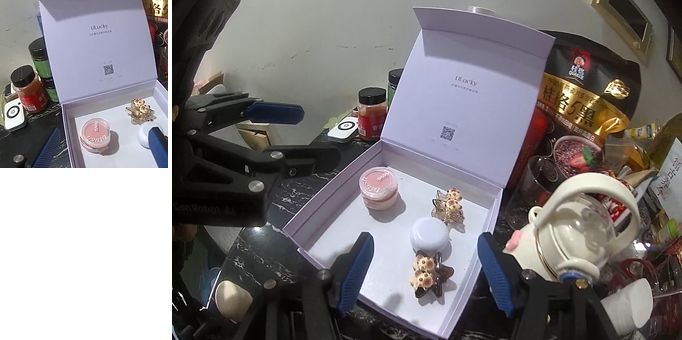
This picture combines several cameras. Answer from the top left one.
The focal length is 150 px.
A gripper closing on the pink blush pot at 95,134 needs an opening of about 5 cm.
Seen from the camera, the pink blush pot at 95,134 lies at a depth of 25 cm.
